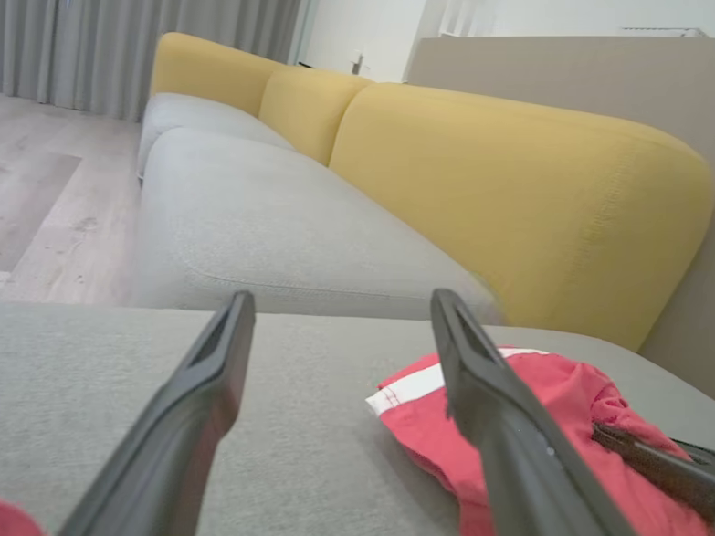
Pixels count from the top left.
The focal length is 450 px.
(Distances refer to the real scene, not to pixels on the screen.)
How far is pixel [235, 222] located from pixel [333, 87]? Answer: Estimated: 122.3cm.
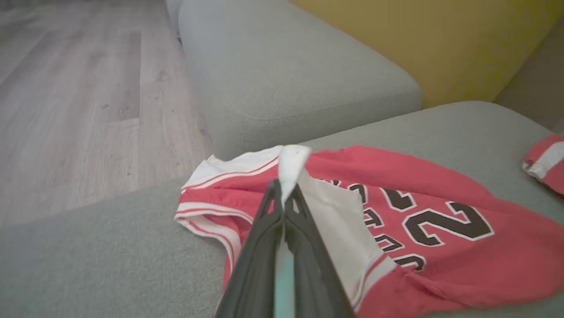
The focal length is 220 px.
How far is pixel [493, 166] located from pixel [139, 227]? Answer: Estimated: 48.8cm.
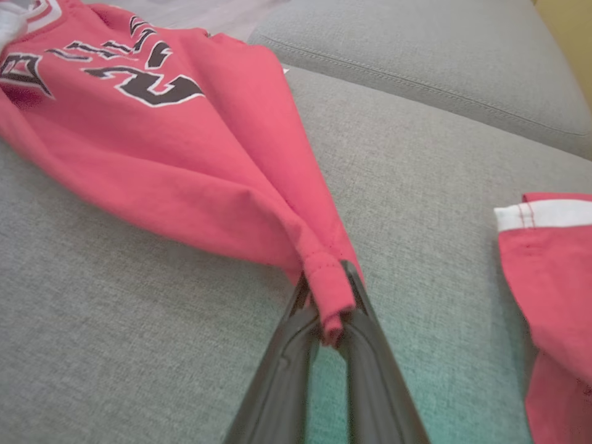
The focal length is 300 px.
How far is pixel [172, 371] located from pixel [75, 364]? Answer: Estimated: 3.5cm.
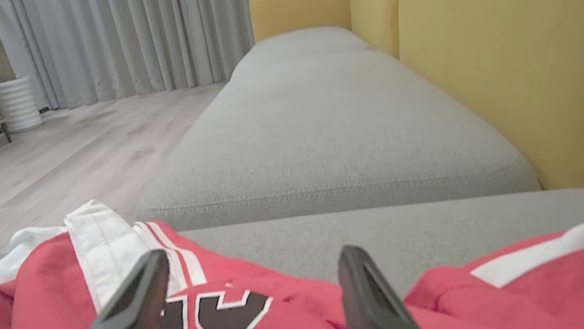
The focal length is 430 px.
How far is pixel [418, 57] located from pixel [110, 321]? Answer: Estimated: 129.2cm.
